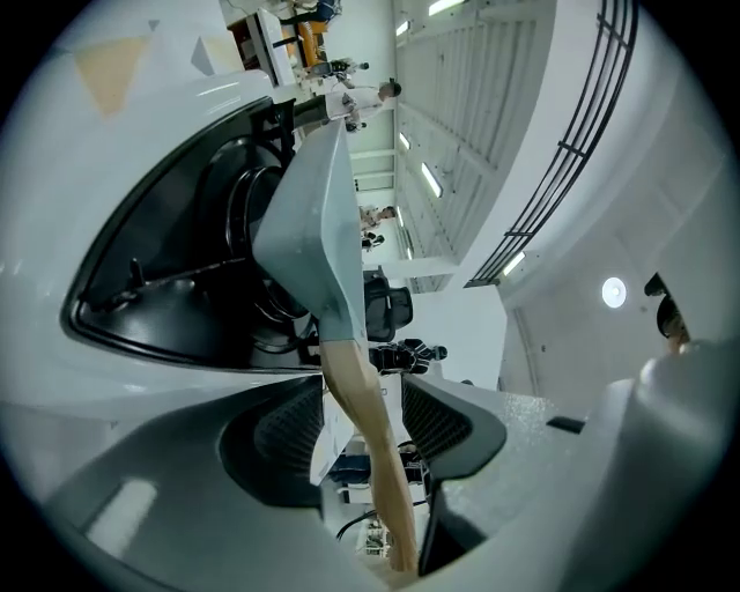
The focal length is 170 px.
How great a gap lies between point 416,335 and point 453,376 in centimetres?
103.2

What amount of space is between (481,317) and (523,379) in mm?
3960

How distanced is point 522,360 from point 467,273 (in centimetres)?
463.9

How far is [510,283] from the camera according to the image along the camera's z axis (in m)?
4.36

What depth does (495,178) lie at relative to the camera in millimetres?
1433

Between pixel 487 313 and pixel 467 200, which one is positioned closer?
pixel 467 200

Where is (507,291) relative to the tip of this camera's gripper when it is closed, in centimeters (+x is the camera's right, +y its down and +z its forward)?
(422.5, -6.5, 444.0)

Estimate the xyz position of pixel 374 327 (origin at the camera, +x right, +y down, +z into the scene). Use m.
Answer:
(0.039, 0.250, 1.216)

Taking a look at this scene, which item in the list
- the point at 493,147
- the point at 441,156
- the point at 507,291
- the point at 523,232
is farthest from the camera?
the point at 507,291

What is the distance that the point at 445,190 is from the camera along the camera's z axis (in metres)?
3.07

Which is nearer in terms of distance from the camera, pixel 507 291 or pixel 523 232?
pixel 523 232

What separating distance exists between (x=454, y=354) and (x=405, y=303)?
99.60 inches

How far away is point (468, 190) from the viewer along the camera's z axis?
2323mm

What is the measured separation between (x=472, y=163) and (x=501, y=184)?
2.615ft

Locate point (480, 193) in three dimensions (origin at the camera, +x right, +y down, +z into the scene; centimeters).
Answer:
(160.0, -141.5, 206.4)

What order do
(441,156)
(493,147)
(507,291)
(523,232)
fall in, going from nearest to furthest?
(493,147), (523,232), (441,156), (507,291)

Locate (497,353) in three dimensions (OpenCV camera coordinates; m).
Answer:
(2.613, 1.235, 2.974)

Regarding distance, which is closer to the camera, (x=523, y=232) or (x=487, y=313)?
(x=523, y=232)

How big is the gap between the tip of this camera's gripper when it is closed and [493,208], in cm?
228.6

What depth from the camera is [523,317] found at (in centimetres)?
467.4

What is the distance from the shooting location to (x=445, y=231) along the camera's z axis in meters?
3.51

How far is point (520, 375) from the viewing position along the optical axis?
456.0 cm

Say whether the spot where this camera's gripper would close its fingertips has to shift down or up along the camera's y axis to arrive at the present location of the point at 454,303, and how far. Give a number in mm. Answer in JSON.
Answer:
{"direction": "down", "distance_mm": 178}

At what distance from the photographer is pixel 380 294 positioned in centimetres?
124.4

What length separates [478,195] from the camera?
2139 millimetres

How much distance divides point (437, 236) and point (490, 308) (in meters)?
1.95
